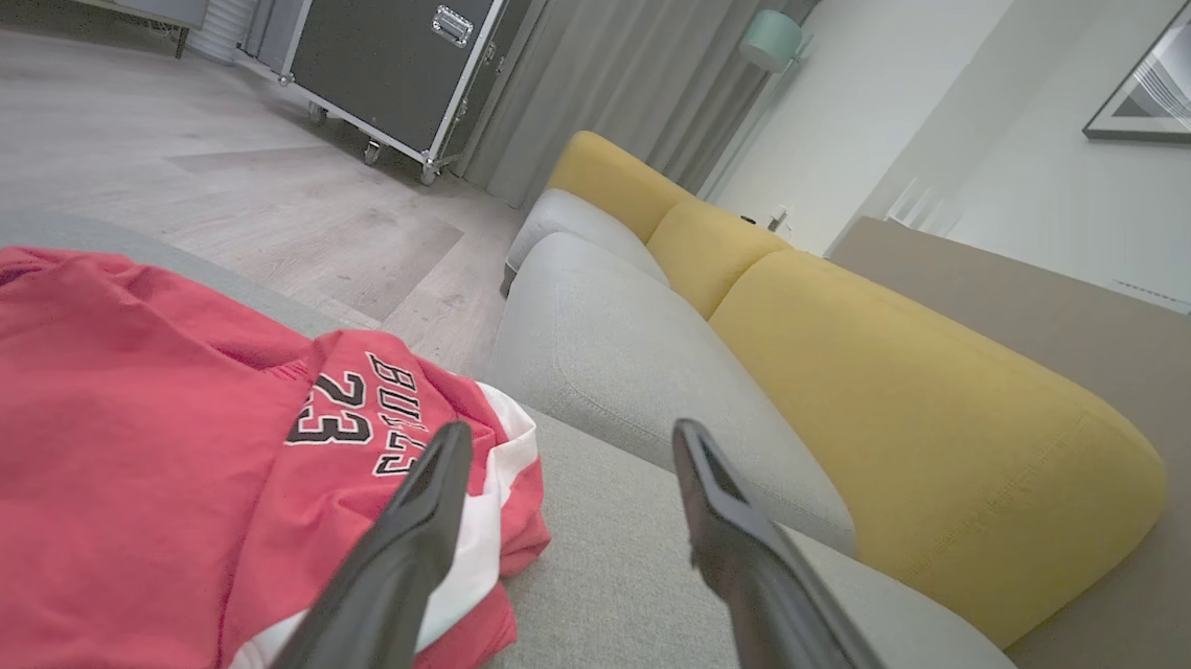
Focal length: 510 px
The direct distance between the garment at <157, 450> and the yellow backrest at <999, 476> works out to 893 millimeters.
From where the picture was taken, the garment is about 157 millimeters away.
The span of the yellow backrest at <999, 476> along its longest direction is 1096 millimeters.
